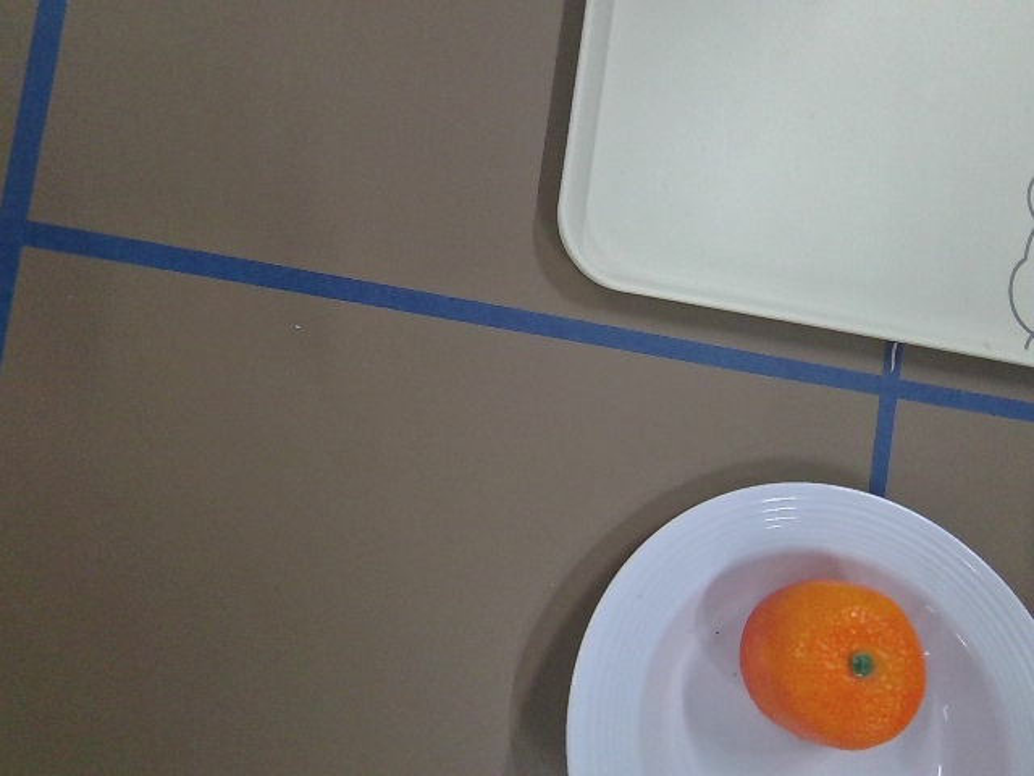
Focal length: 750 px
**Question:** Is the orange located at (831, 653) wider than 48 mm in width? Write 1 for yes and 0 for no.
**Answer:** 1

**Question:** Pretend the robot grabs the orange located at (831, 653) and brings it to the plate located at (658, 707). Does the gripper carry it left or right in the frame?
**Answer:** left

